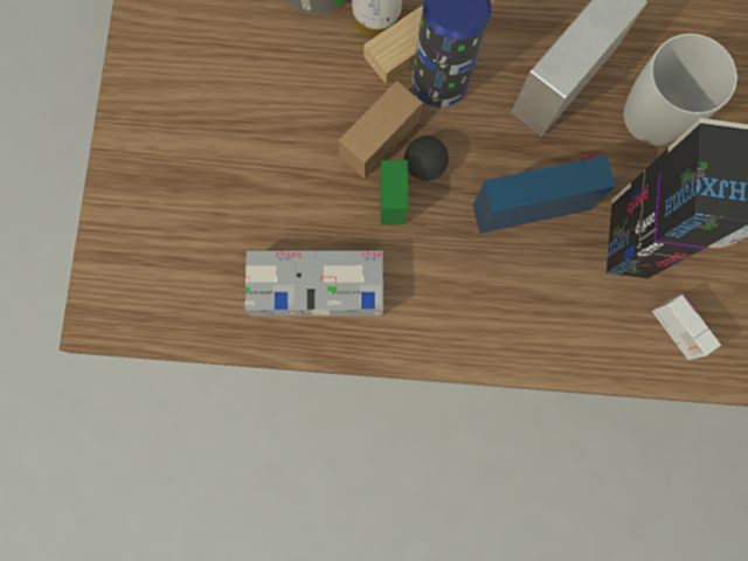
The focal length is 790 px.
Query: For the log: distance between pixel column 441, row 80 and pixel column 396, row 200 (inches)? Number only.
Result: 4.4
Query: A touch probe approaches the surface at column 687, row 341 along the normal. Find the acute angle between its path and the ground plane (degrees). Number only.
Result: 1
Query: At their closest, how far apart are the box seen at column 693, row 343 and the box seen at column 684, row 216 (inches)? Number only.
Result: 1.0
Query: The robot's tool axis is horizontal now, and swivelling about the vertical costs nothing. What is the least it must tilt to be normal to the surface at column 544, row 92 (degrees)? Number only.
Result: 0
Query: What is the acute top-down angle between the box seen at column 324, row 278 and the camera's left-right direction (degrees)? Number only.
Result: 0
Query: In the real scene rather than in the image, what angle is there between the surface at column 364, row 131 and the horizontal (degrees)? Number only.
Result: 0
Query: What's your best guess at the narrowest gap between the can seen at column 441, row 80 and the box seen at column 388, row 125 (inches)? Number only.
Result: 0.6
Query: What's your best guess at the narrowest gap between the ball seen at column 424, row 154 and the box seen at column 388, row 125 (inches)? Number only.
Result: 0.5
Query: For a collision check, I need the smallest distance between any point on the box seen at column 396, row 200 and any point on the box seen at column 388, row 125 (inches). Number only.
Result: 0.4
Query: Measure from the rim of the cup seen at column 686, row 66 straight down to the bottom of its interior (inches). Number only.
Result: 3.3
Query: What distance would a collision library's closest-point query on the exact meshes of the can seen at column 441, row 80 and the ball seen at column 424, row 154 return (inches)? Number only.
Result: 1.4
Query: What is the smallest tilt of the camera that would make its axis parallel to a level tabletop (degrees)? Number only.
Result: 79
